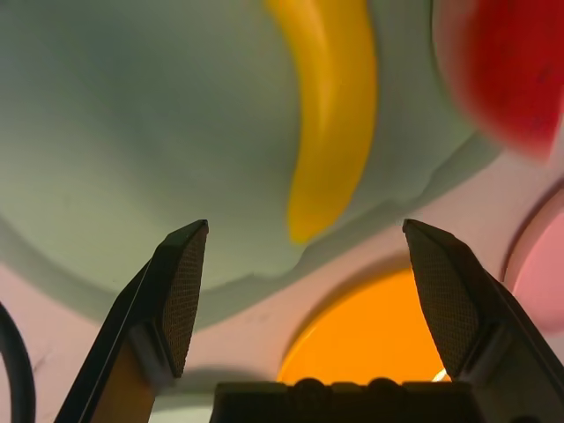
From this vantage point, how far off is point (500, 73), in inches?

I'd say 6.8 inches.

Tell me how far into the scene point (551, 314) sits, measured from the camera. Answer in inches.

Approximately 12.7 inches.

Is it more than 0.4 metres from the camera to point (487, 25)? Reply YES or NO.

NO

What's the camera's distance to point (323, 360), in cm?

The camera is 27.2 centimetres from point (323, 360).

